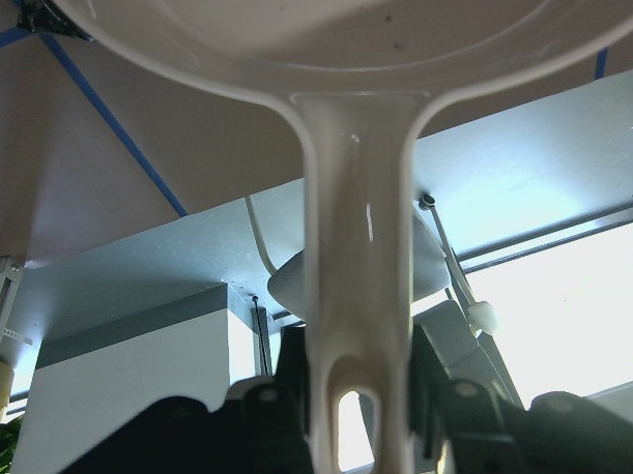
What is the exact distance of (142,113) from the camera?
454 millimetres

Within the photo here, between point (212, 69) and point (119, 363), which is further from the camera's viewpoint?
point (119, 363)

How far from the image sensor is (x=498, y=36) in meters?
0.173

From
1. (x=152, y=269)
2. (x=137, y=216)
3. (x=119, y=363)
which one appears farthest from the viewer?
(x=119, y=363)

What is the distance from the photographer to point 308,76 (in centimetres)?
16.5

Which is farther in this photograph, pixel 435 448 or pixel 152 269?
pixel 152 269

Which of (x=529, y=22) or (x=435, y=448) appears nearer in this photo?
(x=435, y=448)

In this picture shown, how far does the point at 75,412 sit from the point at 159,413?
2.103 meters

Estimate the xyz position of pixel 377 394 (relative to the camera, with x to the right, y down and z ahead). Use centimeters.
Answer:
(1.7, 4.4, 13.6)

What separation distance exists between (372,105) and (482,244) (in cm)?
210.2

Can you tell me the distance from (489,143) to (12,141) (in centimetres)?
150.2

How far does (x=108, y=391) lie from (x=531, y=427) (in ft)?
6.741

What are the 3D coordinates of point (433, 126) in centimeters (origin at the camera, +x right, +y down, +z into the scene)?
(12.5, -11.8, 51.5)

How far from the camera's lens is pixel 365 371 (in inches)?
5.36

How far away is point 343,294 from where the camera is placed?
0.449 ft

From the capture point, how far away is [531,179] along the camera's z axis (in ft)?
6.013

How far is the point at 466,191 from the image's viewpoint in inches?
72.08

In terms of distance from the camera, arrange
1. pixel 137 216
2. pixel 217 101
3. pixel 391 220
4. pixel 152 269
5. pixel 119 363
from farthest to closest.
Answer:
pixel 119 363, pixel 152 269, pixel 137 216, pixel 217 101, pixel 391 220

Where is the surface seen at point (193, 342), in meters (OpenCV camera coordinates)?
(-0.477, 0.407, 1.881)

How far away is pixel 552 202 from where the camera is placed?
1963mm

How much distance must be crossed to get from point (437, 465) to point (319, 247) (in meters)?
0.062

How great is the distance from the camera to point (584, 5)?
15.4 centimetres

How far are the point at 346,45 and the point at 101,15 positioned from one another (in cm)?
8.1
